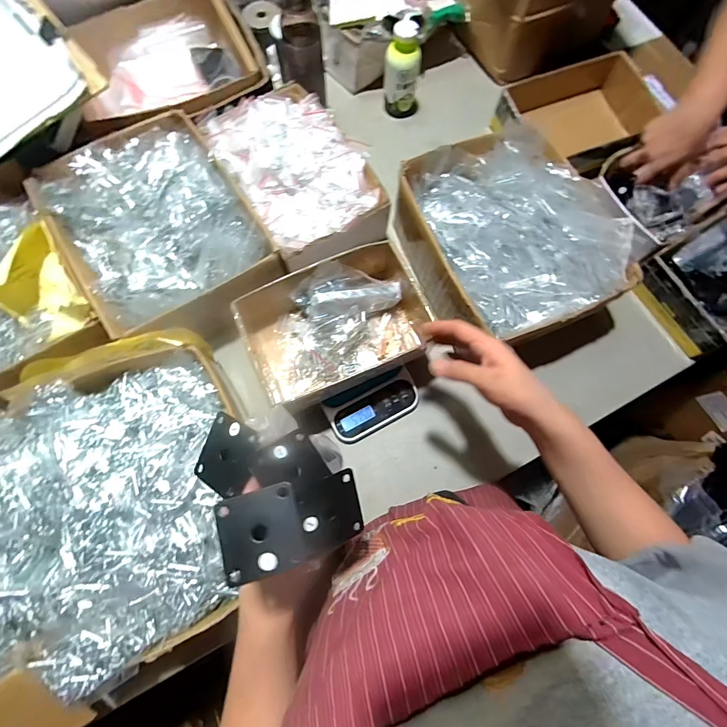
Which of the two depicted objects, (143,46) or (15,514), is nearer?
(15,514)

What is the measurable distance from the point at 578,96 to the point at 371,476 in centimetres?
85.6

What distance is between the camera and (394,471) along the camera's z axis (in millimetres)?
575

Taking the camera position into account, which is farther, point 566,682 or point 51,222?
point 51,222

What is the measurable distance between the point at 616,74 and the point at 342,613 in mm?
965

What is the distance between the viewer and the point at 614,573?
0.835 feet

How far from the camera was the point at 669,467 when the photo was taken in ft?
1.946

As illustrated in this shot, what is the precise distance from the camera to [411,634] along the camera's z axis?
244 mm

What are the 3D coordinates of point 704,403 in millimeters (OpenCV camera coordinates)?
(705, 83, 778)

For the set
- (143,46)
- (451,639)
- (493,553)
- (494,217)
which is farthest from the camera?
(143,46)

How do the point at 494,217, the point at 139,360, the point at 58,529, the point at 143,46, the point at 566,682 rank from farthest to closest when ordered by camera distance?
the point at 143,46, the point at 494,217, the point at 139,360, the point at 58,529, the point at 566,682

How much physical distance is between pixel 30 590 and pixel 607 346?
2.770 ft

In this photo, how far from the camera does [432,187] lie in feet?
1.966

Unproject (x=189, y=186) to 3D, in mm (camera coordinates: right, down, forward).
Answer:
(-262, -266, 568)

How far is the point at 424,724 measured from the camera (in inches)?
7.77

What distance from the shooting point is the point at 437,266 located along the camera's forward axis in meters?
0.563

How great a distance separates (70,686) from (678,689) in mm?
509

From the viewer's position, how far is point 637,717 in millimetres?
175

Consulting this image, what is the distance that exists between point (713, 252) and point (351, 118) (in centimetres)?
69.8

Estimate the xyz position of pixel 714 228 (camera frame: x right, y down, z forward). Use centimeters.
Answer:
(60.5, -23.2, 64.9)

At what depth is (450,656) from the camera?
0.221m

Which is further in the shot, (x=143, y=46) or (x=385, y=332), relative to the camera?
(x=143, y=46)
